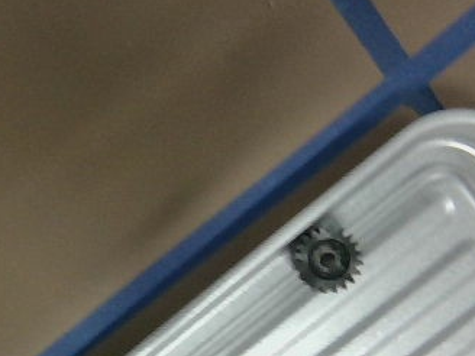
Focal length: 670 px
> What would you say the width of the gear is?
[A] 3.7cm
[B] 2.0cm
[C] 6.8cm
B
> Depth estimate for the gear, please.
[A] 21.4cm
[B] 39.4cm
A
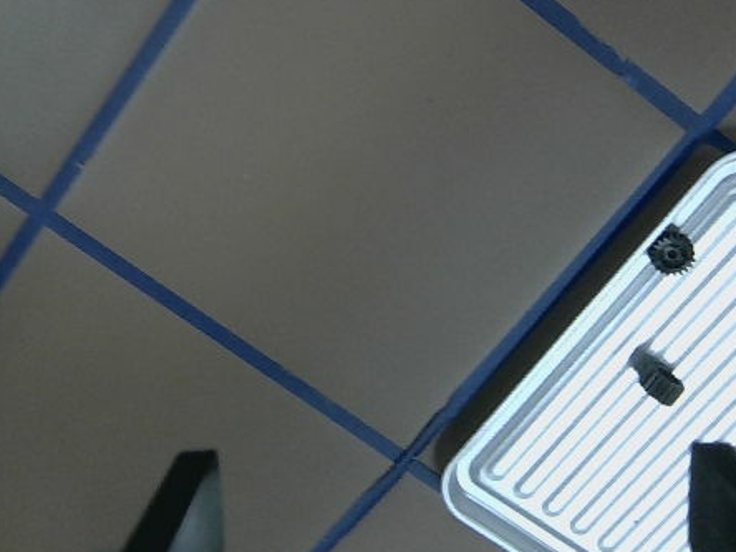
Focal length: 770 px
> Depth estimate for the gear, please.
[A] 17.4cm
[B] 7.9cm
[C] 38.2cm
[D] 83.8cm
C
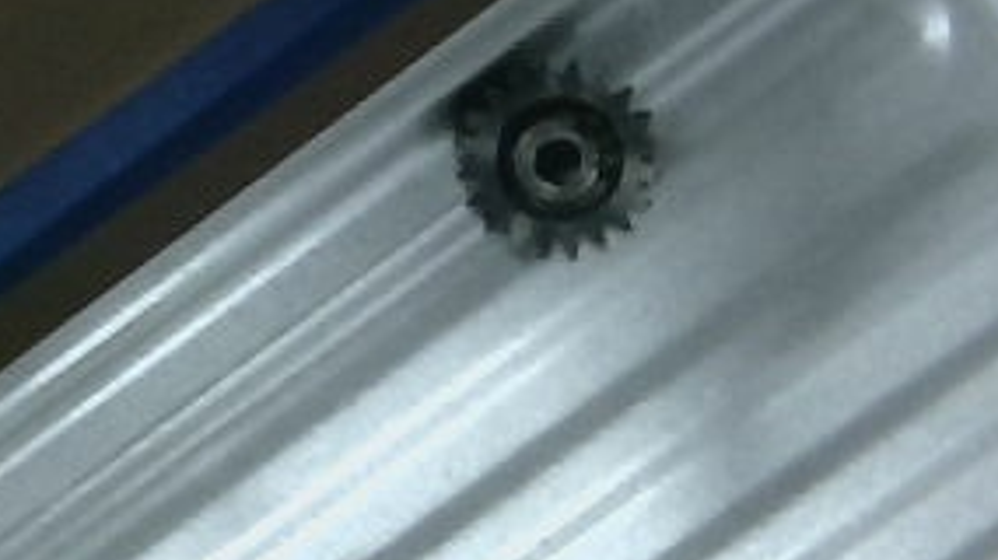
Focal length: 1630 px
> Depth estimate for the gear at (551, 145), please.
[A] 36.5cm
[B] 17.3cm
B
